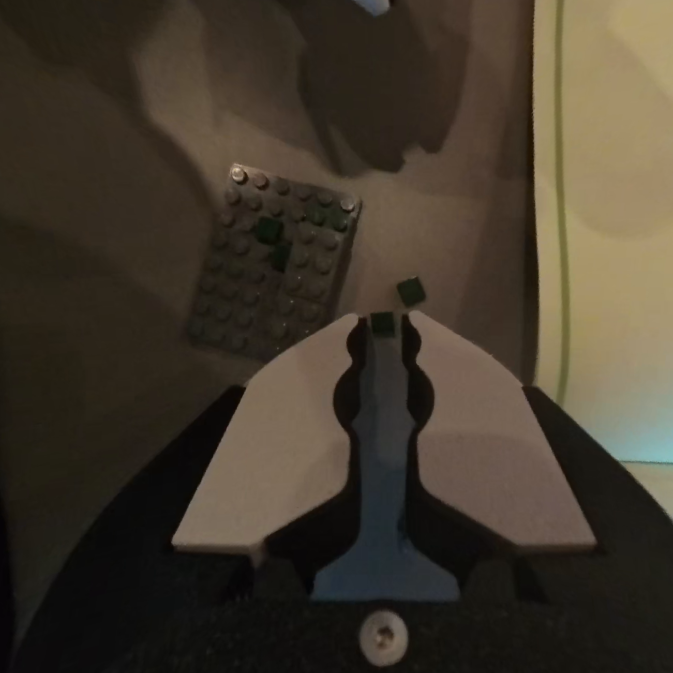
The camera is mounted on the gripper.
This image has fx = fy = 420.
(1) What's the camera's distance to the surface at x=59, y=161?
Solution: Approximately 171 mm.
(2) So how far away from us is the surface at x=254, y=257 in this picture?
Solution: Approximately 155 mm.
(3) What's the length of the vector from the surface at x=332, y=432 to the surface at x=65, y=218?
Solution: Approximately 146 mm.
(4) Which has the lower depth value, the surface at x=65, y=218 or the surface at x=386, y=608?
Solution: The surface at x=386, y=608.
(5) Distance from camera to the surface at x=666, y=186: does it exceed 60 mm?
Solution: Yes.
